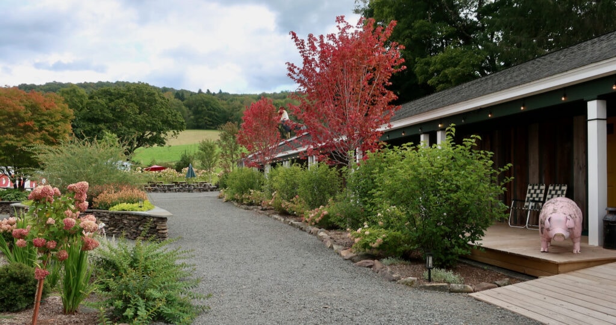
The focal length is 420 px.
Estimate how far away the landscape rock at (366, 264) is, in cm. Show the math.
Edges: (355, 263), (374, 263)
Physical size ≈ 29.2 cm
Apparent size = 374 − 355 = 19 px
Distance = focal length × physical size / apparent size = 420 × 29.2 / 19 = 645.5 cm
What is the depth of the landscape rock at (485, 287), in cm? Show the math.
Edges: (474, 290), (496, 284)
Physical size ≈ 27.5 cm
Apparent size = √((496 − 474)² + (290 − 284)²) = 23 px
Distance = focal length × physical size / apparent size = 420 × 27.5 / 23 = 502.2 cm
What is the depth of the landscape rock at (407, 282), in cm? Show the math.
Edges: (398, 280), (417, 282)
Physical size ≈ 24.3 cm
Apparent size = √((417 − 398)² + (282 − 280)²) = 19 px
Distance = focal length × physical size / apparent size = 420 × 24.3 / 19 = 537.2 cm
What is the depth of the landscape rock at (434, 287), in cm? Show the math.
Edges: (420, 286), (448, 288)
Physical size ≈ 34.2 cm
Apparent size = √((448 − 420)² + (288 − 286)²) = 28 px
Distance = focal length × physical size / apparent size = 420 × 34.2 / 28 = 513.0 cm
